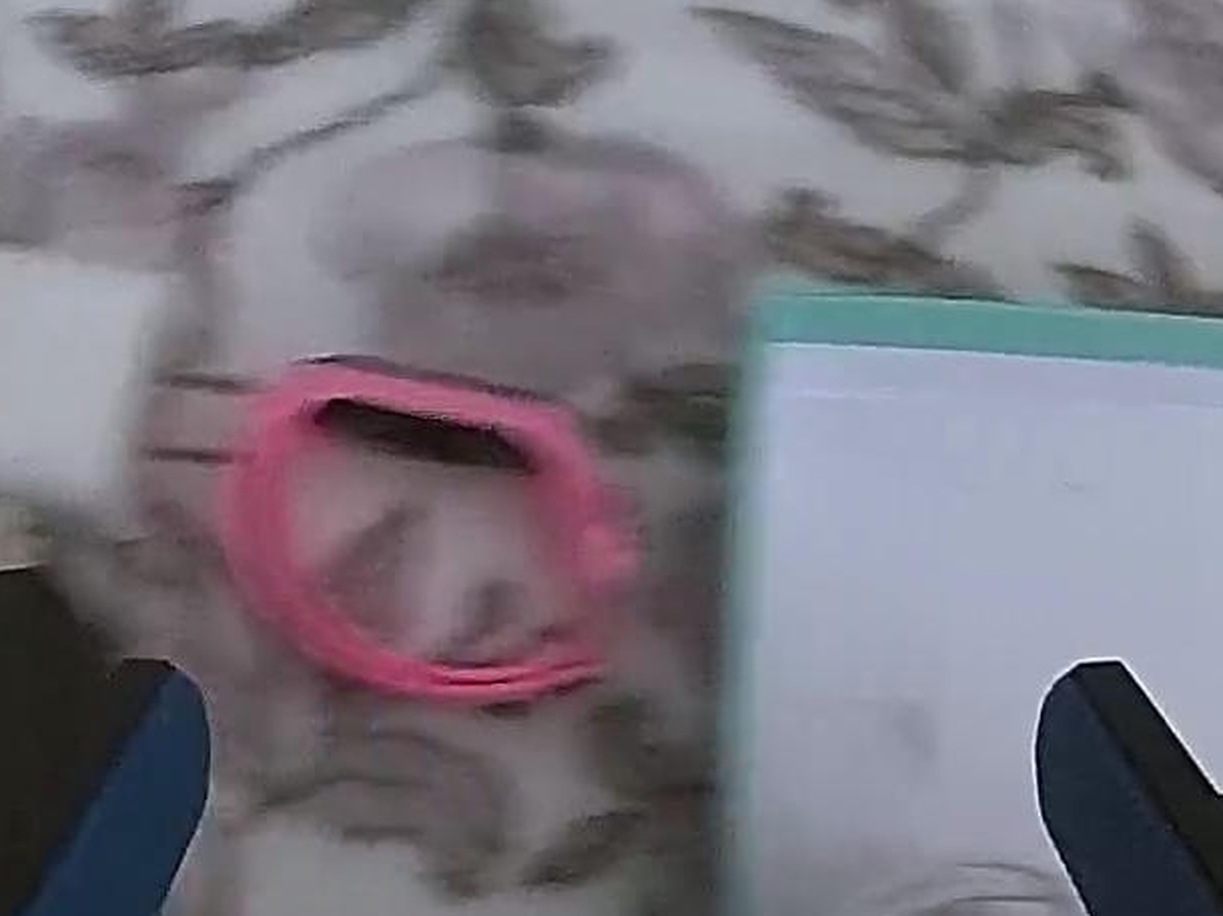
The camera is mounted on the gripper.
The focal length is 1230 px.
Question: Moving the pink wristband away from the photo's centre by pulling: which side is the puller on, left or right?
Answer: Left.

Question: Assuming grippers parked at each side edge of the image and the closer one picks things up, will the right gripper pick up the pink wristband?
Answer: No.

